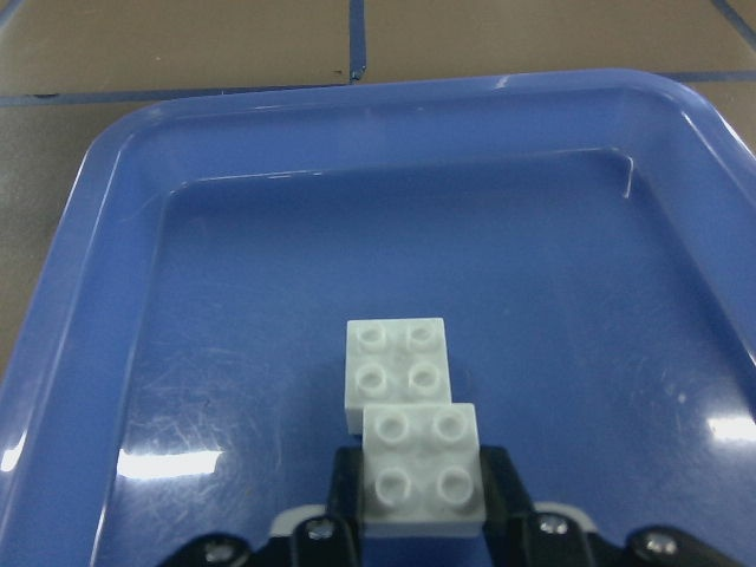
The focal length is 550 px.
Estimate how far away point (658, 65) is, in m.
0.316
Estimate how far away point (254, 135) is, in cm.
24.9
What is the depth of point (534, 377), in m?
0.190
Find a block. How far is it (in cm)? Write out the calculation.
Position in the image: (397, 365)
Edges: (345, 377), (448, 374)
Size in the image = √((448 − 345)² + (377 − 374)²) = 103 px
Real size ≈ 3.2 cm
Depth = focal length × real size ÷ size in the image = 550 × 3.2 ÷ 103 = 17.1 cm
